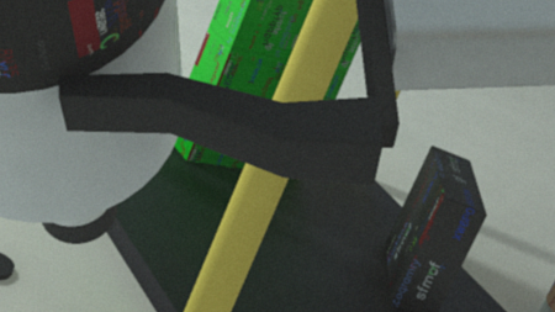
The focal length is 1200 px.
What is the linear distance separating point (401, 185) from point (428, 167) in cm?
19.4

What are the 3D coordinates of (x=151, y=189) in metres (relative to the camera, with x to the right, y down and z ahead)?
(-0.073, 0.019, 0.700)

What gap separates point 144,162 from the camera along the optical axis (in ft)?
1.26

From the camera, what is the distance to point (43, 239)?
62.2cm

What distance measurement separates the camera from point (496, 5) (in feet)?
1.05

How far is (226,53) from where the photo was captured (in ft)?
2.42

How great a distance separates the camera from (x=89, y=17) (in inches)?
11.91

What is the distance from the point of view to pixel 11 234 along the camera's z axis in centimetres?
61.4

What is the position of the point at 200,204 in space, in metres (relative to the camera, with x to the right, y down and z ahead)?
(-0.045, 0.028, 0.708)

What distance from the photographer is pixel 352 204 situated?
804 millimetres

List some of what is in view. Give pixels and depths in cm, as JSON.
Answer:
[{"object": "box", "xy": [433, 233], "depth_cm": 66.4}, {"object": "bottle", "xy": [10, 25], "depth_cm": 29.3}]

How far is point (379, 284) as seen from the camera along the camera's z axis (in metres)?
0.70
